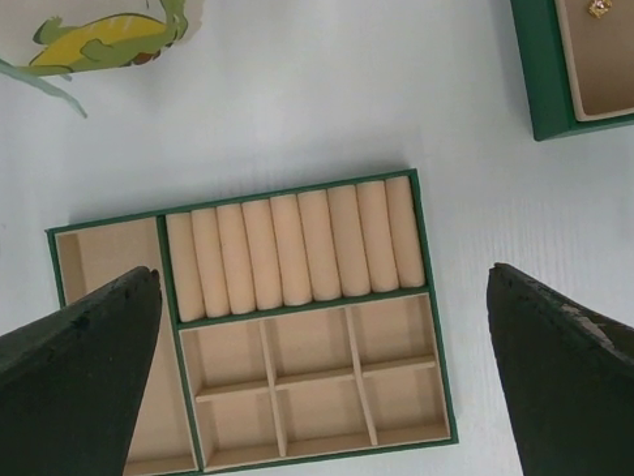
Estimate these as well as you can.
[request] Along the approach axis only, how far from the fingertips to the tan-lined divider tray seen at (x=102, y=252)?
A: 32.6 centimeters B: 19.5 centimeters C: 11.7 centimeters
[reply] C
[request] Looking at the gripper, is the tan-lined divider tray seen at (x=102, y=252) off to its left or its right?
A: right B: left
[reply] B
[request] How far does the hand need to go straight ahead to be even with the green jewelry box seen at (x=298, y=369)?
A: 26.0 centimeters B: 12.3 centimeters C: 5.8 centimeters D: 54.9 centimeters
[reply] C
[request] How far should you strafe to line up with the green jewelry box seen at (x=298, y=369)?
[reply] Left: 1.6 centimeters.
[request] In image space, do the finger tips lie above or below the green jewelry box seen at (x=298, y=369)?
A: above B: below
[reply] A
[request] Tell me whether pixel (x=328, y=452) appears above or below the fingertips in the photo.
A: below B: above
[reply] A
